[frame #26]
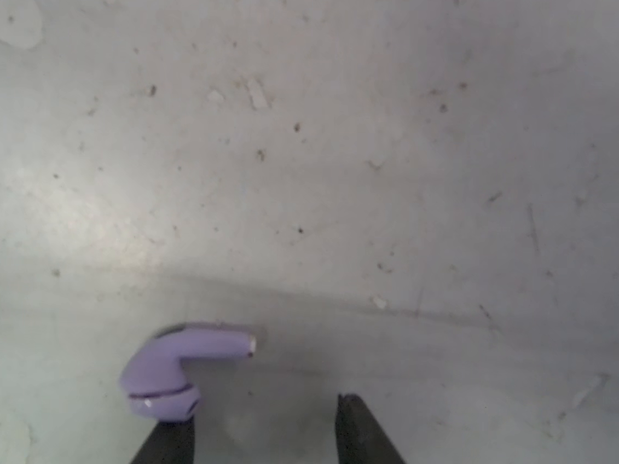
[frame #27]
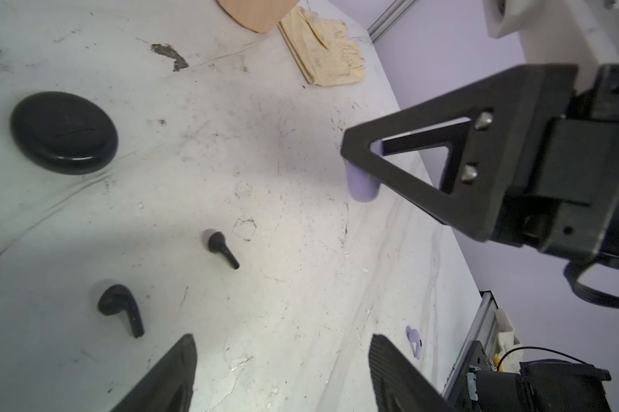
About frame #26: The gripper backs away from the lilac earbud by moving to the right.
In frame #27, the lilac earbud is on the right.
